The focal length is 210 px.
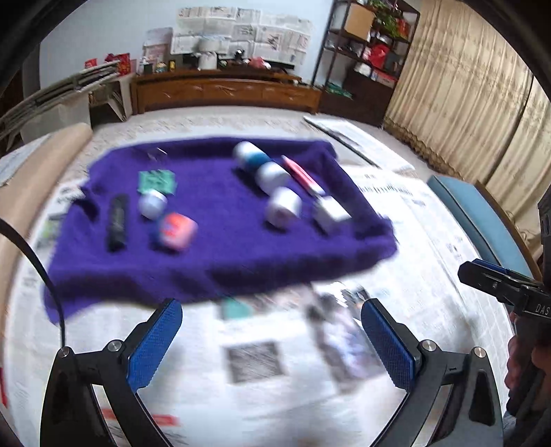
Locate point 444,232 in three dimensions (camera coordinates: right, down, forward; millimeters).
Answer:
(314, 9, 307)

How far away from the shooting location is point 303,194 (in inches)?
10.72

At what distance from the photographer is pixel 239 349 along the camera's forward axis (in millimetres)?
136

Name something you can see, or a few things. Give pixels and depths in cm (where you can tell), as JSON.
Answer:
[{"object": "purple cloth", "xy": [220, 262], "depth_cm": 14.5}, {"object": "black stick", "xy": [117, 222], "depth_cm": 17.4}, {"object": "white box", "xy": [330, 213], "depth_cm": 21.7}, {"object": "pink tube", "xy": [303, 175], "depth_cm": 28.7}, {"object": "small jars", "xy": [283, 207], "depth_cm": 20.6}, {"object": "thin black cable", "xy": [42, 275]}]

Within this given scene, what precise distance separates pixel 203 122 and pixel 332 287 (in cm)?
41.4

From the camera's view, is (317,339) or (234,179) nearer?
(317,339)

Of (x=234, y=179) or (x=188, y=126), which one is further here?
(x=188, y=126)

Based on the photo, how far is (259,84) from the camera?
170.5 cm

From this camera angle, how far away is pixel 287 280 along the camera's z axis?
170 mm

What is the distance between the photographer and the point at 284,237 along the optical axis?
21.5 centimetres

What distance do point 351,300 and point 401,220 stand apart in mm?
183

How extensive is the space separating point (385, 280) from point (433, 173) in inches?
94.09

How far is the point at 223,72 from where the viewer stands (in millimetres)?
1525

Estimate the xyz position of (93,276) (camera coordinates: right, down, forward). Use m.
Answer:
(-0.137, 0.037, 0.113)

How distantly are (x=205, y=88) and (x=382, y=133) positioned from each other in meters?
2.106

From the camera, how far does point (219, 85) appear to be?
1.607 m

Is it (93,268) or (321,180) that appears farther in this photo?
(321,180)

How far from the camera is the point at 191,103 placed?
64.77 inches
